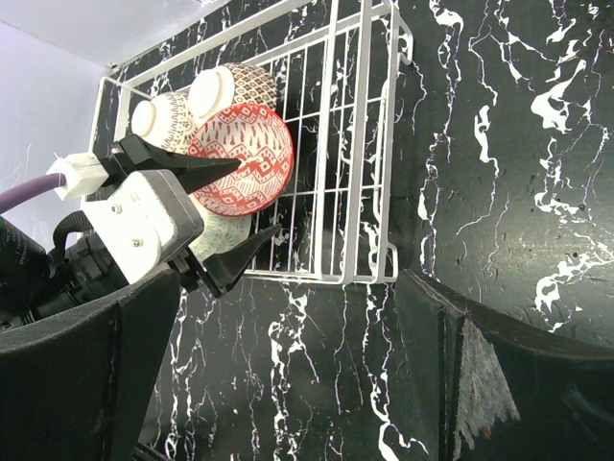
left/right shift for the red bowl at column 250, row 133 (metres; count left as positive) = +0.050
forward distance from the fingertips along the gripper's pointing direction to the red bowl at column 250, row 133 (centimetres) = 27.1
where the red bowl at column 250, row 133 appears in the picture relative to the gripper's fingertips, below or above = above
